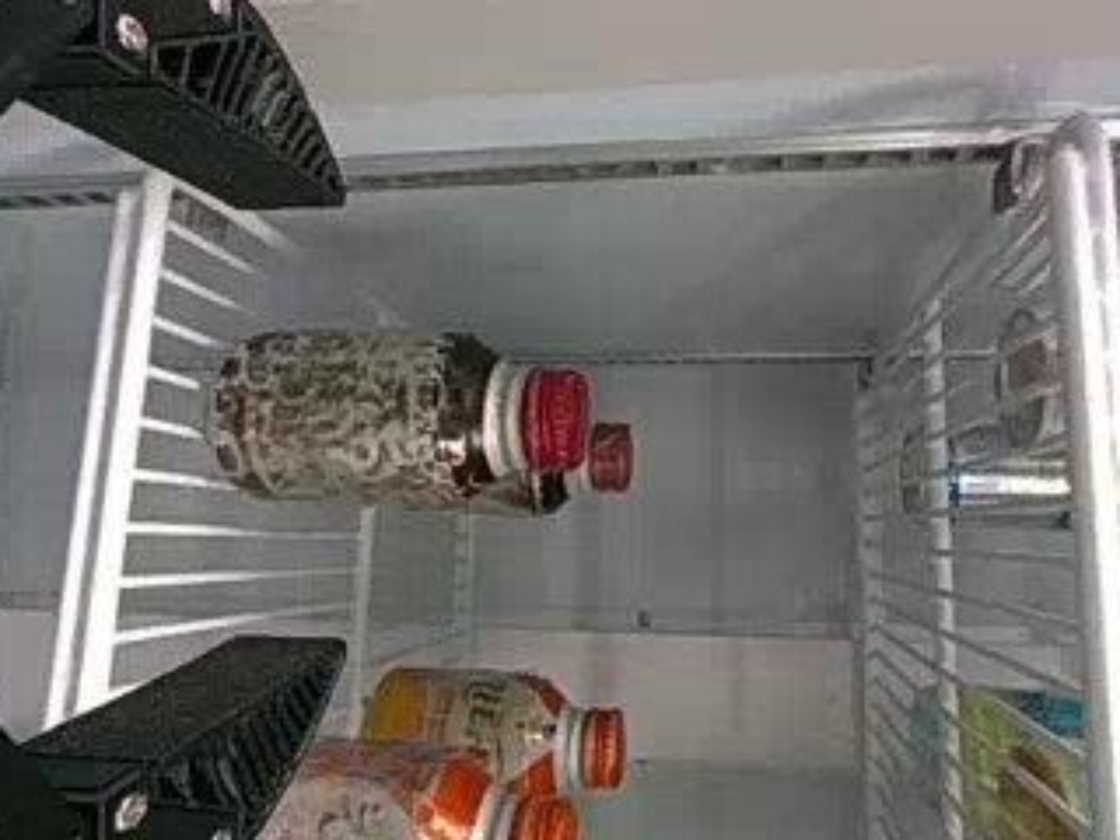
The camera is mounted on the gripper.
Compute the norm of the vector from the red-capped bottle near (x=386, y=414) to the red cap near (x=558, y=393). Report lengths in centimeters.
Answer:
5.9 cm.
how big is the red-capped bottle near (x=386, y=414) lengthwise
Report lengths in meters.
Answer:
0.132 m.
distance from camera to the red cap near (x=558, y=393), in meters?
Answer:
0.273 m.
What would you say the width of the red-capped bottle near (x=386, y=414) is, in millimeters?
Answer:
61 mm.
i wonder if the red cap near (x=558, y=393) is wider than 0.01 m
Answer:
Yes.
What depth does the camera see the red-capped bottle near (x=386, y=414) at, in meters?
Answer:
0.257 m.
